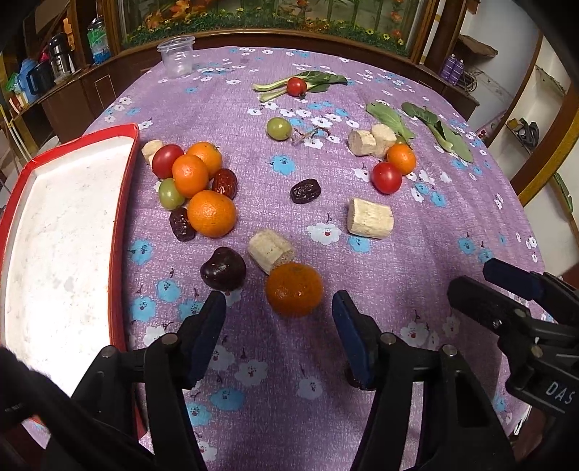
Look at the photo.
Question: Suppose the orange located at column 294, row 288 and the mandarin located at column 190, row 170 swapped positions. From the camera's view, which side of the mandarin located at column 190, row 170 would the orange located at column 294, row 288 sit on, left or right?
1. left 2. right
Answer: 1

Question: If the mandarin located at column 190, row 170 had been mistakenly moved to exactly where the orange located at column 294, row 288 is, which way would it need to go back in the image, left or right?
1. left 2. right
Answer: 1

